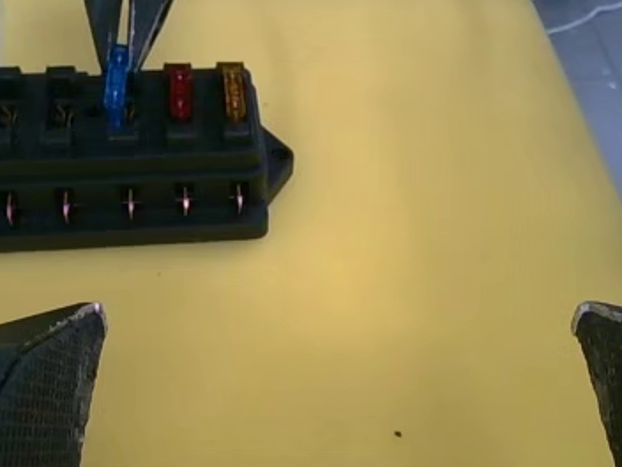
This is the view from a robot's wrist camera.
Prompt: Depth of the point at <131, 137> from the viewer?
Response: The depth is 0.174 m.

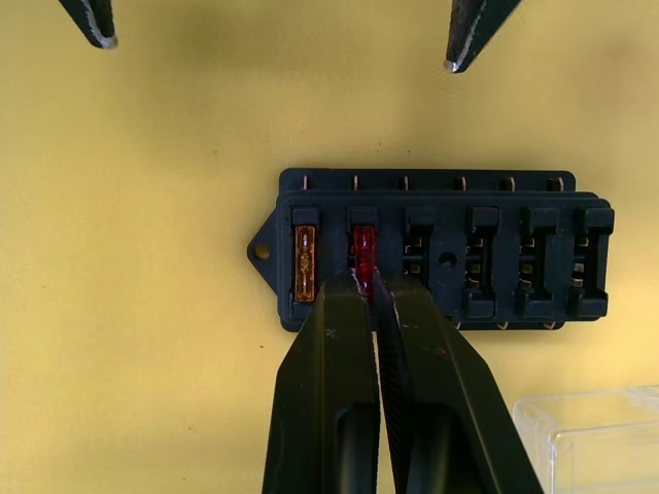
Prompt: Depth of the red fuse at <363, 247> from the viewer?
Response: The depth is 0.105 m.

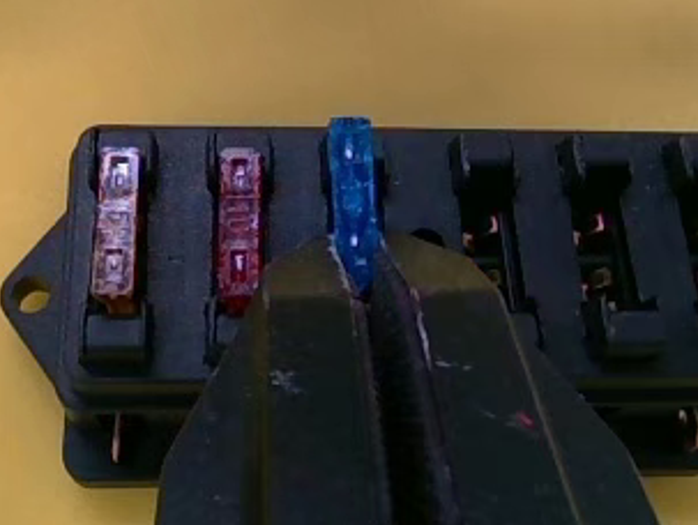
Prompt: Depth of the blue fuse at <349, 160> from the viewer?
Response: The depth is 0.105 m.

